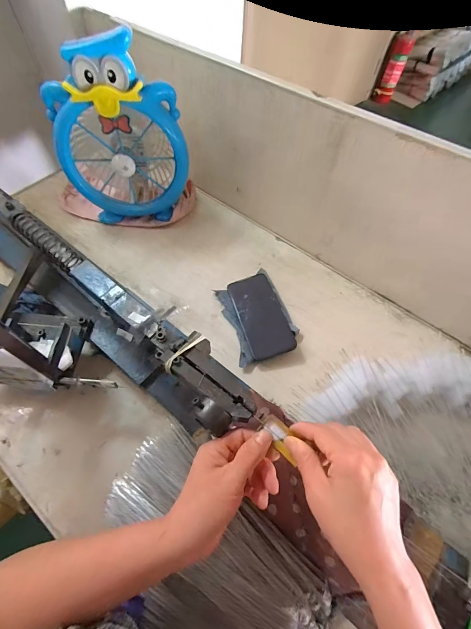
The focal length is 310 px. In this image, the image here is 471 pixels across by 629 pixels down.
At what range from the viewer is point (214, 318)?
55.6cm

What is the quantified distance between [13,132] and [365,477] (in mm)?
1267

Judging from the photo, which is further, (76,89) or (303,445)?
(76,89)

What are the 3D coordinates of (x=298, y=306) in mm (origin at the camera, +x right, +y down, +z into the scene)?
(121, -16, 595)

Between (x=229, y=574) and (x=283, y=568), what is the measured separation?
6.2 cm

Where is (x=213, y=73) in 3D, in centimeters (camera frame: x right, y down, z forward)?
(-3.8, -41.1, 52.6)

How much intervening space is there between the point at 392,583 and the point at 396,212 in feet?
1.486

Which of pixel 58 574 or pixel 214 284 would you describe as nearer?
pixel 58 574

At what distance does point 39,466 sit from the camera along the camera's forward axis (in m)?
0.431

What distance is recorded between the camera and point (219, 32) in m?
1.213

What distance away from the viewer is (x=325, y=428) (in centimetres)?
27.7

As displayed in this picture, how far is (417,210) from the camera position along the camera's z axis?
1.506 feet

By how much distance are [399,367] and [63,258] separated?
1.688ft

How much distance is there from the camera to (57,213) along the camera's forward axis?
65.2cm

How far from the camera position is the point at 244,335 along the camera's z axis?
53.1cm

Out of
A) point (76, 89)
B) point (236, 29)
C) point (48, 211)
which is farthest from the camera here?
point (236, 29)

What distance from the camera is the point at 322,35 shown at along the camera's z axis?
200.5 cm

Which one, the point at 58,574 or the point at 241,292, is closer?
the point at 58,574

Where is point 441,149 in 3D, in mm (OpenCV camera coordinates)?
(257, -206, 384)

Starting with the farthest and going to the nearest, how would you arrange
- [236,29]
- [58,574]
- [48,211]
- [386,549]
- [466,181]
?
[236,29]
[48,211]
[466,181]
[58,574]
[386,549]

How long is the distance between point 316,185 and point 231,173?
7.86 inches

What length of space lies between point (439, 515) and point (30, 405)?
1.971ft

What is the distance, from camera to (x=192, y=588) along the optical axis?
36.1 centimetres
